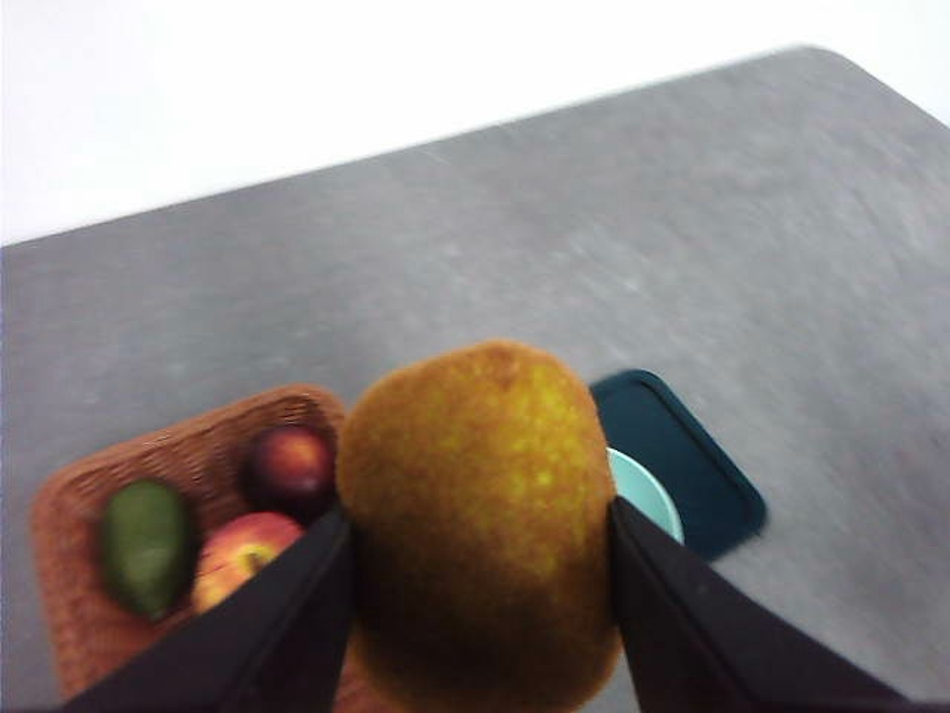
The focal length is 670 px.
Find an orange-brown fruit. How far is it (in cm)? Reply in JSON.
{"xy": [478, 514], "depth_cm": 10.2}
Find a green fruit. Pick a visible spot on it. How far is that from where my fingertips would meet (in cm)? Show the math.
Where the fingertips would meet: pixel (491, 519), depth ~ 12.3 cm
Green fruit: pixel (144, 541), depth ~ 39.6 cm
Forward = object depth - fingertip depth = 39.6 - 12.3 = 27.3 cm
Right of the fingertips ~ -20.1 cm
Down from the fingertips ~ 7.8 cm
Straight-line distance = sqrt(forward**2 + right**2 + down**2) = sqrt(27.3**2 + (-20.1)**2 + 7.8**2) = 34.8 cm
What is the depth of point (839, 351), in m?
0.626
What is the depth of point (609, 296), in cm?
64.2
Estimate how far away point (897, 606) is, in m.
0.481
